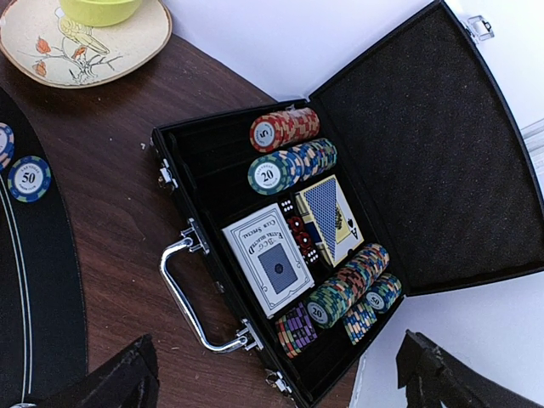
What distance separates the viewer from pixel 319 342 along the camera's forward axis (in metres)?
0.263

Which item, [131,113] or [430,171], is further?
[430,171]

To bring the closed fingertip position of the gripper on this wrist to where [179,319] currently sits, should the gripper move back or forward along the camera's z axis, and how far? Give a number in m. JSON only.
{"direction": "forward", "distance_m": 0.130}

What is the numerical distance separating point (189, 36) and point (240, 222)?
0.256 metres

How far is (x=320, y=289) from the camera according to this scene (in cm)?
27.6

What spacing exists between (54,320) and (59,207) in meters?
0.090

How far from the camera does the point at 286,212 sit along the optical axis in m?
0.293

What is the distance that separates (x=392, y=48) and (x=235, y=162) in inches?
8.24

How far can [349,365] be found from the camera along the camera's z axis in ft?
0.866

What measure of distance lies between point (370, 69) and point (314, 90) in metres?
0.078

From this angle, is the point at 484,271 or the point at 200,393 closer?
the point at 200,393

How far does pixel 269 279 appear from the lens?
252mm

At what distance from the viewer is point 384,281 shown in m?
0.323

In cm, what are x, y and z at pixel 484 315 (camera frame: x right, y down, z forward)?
(25.3, 13.8, 26.7)

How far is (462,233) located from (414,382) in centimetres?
26.3

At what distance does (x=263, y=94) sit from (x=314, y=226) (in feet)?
0.610

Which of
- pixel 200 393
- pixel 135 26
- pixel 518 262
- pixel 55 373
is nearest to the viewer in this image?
pixel 55 373

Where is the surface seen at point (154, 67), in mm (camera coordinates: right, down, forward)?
(-137, -151, 280)

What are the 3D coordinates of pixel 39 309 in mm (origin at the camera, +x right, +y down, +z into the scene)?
(-179, 82, 156)

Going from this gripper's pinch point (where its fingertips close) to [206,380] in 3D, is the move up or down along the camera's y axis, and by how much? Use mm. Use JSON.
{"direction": "down", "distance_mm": 101}

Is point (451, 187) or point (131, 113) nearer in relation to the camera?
point (131, 113)

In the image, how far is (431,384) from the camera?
7.0cm

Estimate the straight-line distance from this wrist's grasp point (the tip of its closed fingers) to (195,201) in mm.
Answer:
162

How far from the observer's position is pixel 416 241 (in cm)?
32.6

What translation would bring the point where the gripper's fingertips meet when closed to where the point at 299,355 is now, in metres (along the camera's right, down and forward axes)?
(0.021, 0.091, 0.154)

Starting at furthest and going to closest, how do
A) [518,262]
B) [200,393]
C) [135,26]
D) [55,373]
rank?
[135,26] > [518,262] > [200,393] > [55,373]

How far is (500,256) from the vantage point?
0.253 m
